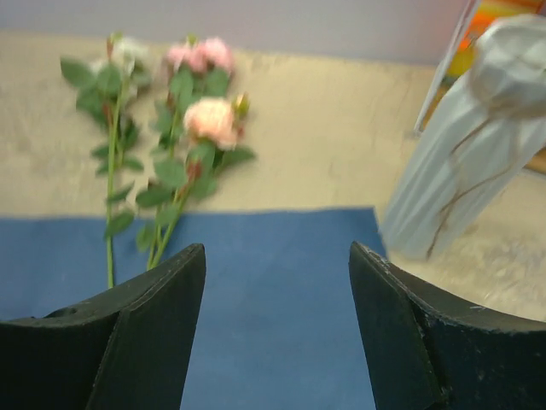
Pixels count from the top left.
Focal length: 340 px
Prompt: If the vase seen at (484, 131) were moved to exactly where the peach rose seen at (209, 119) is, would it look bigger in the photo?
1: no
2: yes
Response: 1

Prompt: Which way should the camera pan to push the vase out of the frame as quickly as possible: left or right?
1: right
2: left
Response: 2

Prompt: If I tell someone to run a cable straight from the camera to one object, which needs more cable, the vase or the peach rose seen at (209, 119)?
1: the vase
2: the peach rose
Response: 2

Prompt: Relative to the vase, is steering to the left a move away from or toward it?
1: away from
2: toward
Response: 1

